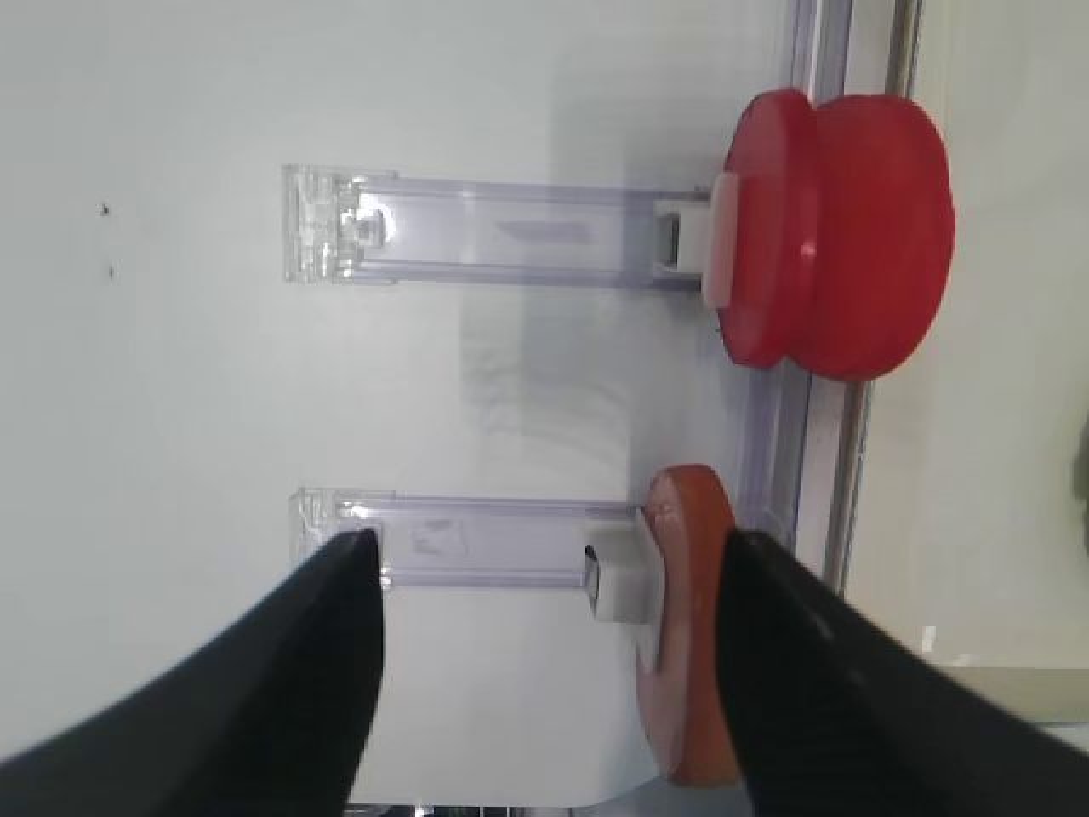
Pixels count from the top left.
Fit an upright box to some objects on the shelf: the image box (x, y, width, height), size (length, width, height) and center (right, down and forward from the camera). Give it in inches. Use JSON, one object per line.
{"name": "red round disc", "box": [718, 89, 102, 279], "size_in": [2.9, 0.5, 3.3], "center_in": [2.4, -2.1, 9.9]}

